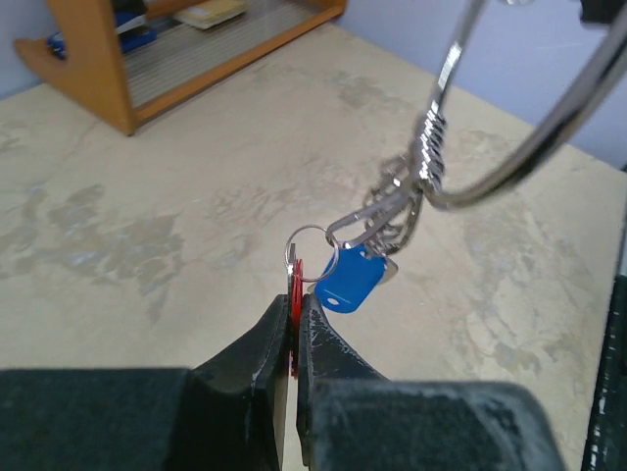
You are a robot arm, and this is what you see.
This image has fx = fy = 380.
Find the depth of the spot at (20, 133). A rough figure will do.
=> About 418 mm
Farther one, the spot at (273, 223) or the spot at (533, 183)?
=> The spot at (533, 183)
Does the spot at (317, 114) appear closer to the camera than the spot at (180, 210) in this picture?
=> No
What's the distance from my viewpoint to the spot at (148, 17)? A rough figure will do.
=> About 562 mm
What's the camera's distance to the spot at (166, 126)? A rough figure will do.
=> About 462 mm
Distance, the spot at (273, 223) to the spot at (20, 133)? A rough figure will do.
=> About 301 mm
